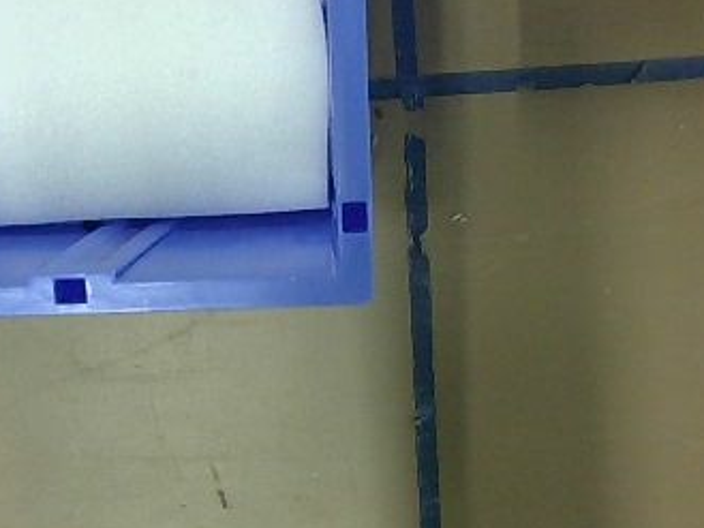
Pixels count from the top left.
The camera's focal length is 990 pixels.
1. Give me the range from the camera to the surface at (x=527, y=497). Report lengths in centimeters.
about 47.7 cm
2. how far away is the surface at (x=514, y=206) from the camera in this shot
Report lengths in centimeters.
about 45.1 cm
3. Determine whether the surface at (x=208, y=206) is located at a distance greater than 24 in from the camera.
no
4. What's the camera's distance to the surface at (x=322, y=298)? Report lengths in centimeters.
about 33.5 cm
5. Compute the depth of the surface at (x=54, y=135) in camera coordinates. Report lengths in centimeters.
about 42.6 cm
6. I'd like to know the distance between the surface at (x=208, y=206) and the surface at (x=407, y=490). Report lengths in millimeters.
about 168 mm
